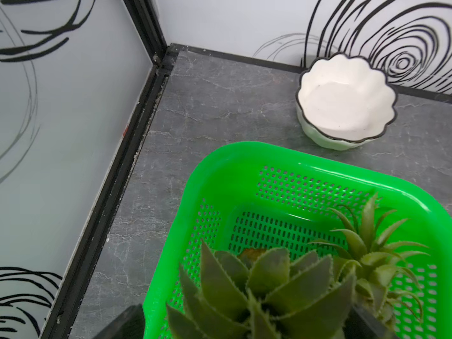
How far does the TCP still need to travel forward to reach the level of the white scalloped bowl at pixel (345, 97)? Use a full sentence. Measured along the approach axis, the fingertips are short of the white scalloped bowl by 306 millimeters.
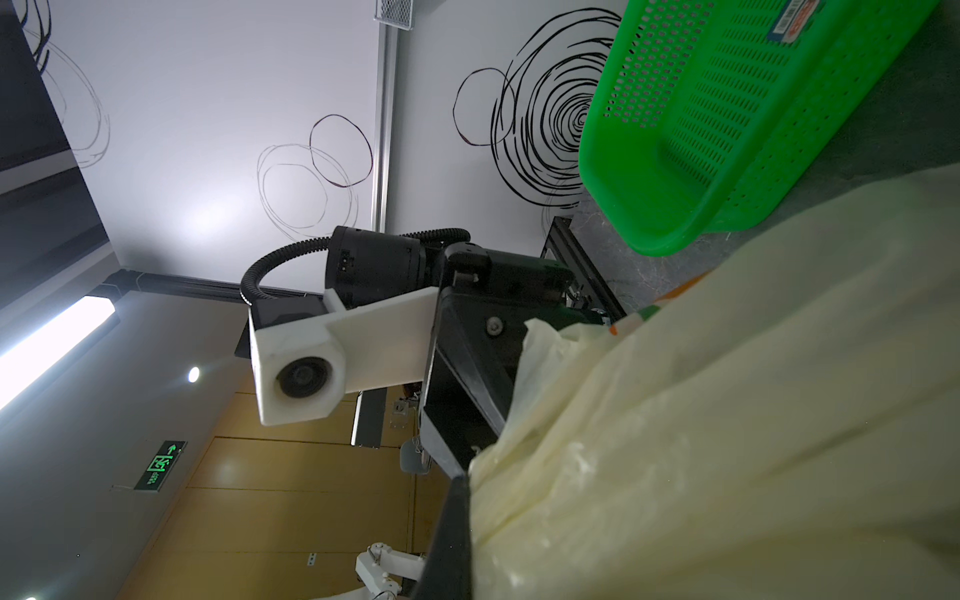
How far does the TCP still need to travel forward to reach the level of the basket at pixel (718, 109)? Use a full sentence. Measured along the approach axis, the fingertips are short of the basket at pixel (718, 109) by 342 millimeters.
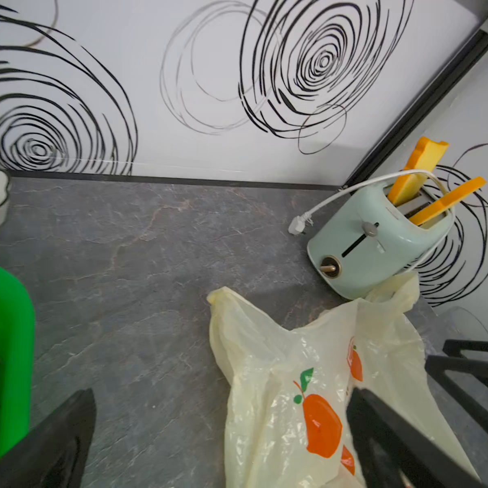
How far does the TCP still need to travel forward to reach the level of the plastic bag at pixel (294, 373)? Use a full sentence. Measured along the approach axis, the fingertips are short of the plastic bag by 138 millimeters.
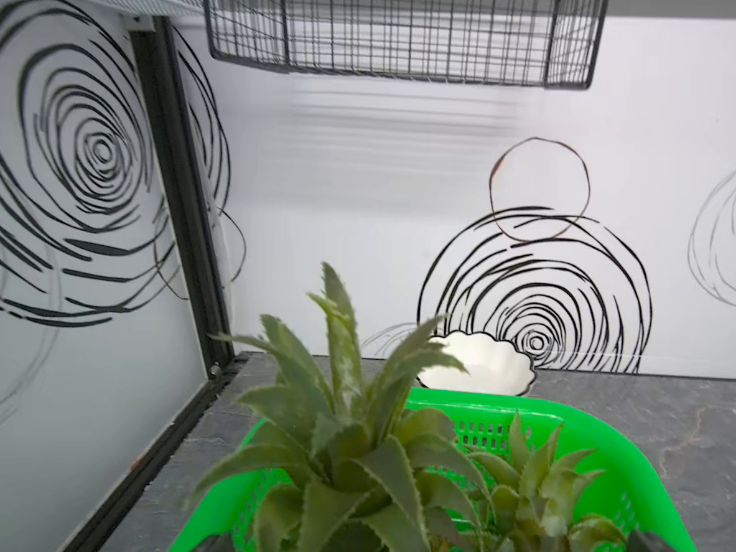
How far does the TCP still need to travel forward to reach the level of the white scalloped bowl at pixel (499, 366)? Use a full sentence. Measured along the approach axis, the fingertips are short of the white scalloped bowl by 365 millimeters.
